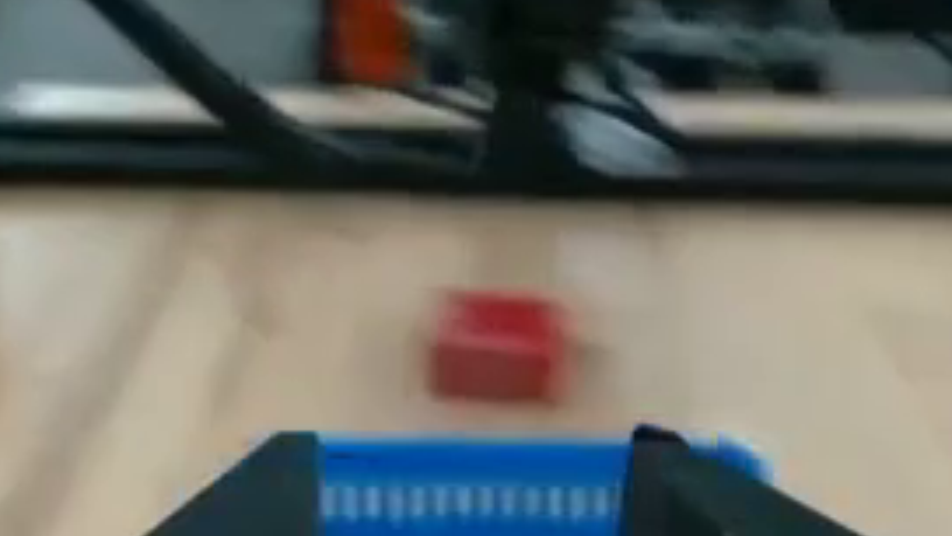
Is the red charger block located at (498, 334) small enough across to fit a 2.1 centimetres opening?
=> Nope.
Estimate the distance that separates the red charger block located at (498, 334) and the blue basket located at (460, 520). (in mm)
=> It comes to 124 millimetres.
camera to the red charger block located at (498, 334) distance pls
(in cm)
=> 45.4 centimetres, roughly.
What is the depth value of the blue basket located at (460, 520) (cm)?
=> 34.4 centimetres from the camera.
